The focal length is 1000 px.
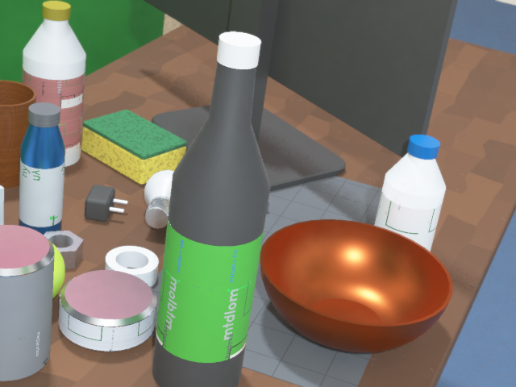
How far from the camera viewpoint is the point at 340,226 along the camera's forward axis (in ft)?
3.28

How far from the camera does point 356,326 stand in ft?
2.77

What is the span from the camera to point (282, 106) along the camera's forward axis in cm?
140.2

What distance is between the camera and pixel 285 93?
1449mm

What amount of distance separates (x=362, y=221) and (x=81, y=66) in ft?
1.18

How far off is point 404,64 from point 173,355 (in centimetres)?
39.7

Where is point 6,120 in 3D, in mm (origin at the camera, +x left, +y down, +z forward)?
(263, -76, 1048)

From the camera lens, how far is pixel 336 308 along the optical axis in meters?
0.97

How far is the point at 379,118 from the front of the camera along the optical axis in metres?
1.06

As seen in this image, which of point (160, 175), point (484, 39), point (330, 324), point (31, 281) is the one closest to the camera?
point (31, 281)

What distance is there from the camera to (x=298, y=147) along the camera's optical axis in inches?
49.83

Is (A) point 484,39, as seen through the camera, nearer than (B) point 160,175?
No

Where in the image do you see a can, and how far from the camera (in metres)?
(107, 310), 0.860 metres

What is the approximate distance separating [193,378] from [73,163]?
0.43 meters

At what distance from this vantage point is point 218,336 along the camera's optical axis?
2.614 feet

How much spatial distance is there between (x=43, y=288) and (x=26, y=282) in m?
0.02

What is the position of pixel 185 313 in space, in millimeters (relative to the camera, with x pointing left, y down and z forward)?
(57, 94, 788)

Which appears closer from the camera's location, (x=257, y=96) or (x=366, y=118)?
(x=366, y=118)
